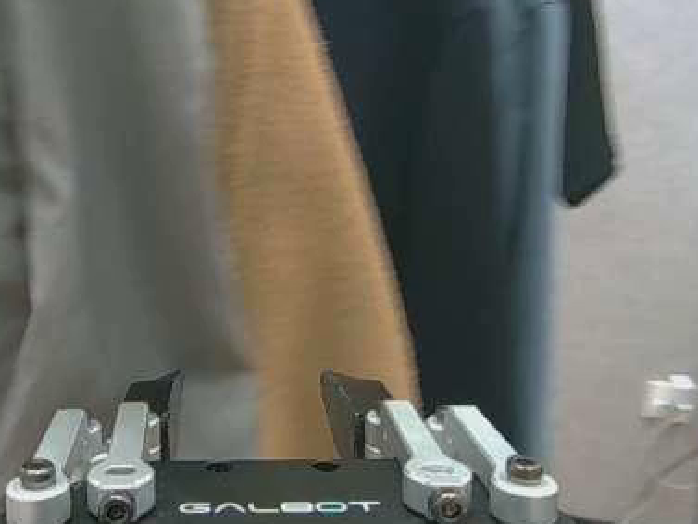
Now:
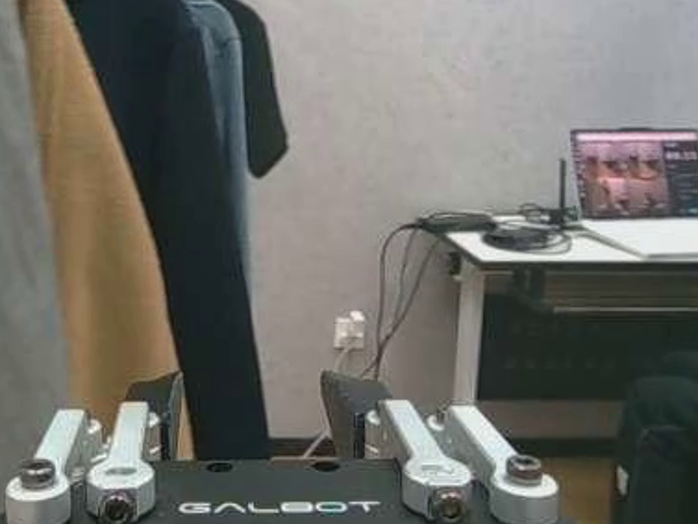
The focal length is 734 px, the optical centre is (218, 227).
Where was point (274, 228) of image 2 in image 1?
[577, 262]
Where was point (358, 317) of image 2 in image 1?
[684, 383]
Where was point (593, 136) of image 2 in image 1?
out of view
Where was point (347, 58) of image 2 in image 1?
[696, 52]
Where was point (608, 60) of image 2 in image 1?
out of view
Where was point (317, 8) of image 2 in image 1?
out of view
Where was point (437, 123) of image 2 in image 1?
out of view
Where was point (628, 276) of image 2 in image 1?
out of view
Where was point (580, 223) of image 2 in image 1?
out of view
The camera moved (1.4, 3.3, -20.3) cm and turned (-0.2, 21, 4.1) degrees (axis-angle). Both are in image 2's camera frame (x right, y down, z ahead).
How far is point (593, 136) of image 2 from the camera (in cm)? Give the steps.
Same point in image 1: out of view, so can't triangulate
Depth by eye ≈ 181.0 cm
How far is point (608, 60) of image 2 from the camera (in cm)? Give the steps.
Same point in image 1: out of view, so can't triangulate
Depth by eye ≈ 199.3 cm
